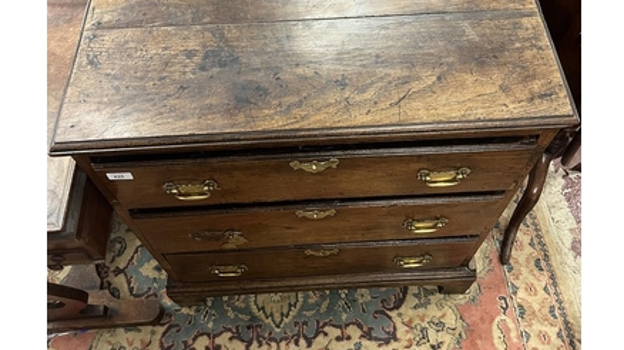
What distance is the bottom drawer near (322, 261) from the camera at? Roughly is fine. 70in
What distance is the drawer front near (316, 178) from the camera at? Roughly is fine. 56in
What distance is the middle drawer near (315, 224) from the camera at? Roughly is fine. 62in
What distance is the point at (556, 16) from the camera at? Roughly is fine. 71in
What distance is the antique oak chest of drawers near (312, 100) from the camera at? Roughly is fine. 52in
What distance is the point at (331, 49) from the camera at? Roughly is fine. 54in
